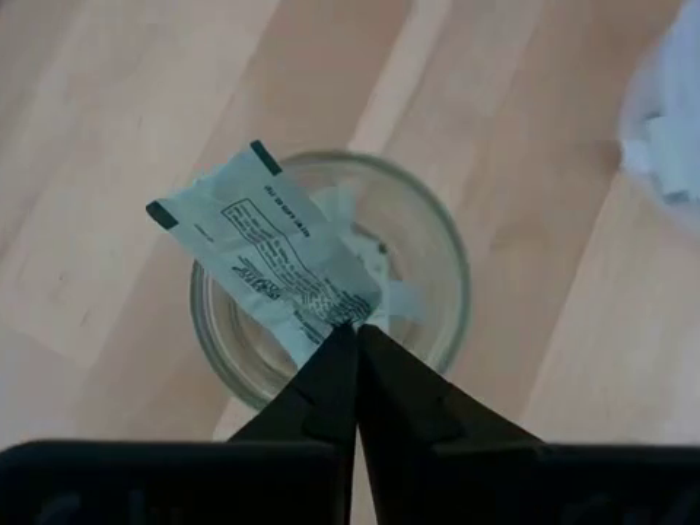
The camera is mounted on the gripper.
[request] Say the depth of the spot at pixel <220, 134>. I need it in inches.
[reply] It's about 6 in away.
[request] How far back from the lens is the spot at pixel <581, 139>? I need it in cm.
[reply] I'd estimate 18 cm.
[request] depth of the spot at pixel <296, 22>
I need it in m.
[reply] It's roughly 0.17 m from the lens.
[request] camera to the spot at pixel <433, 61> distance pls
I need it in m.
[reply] Depth: 0.17 m.
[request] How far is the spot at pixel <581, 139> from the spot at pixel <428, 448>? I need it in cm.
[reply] Roughly 15 cm.
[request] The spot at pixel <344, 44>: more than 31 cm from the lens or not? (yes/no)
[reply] No.
